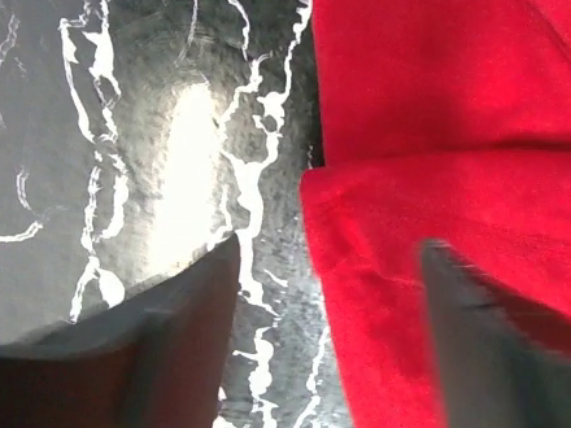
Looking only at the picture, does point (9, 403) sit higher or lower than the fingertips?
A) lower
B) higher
A) lower

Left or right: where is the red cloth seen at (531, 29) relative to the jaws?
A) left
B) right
B) right

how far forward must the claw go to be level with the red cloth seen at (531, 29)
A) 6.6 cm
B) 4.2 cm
A) 6.6 cm

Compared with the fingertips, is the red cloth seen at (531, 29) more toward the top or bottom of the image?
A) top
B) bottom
A) top

